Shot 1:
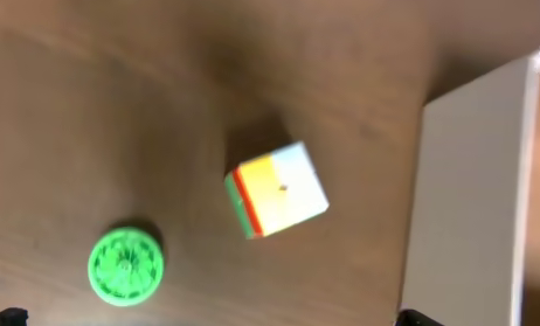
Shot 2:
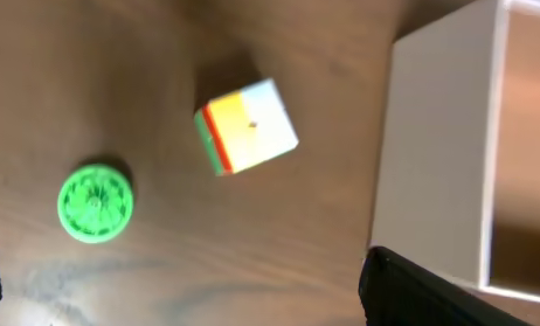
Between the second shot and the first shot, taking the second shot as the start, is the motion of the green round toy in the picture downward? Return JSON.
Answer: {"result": "yes"}
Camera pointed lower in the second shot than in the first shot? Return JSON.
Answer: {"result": "yes"}
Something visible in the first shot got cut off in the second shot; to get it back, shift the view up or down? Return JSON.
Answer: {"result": "up"}
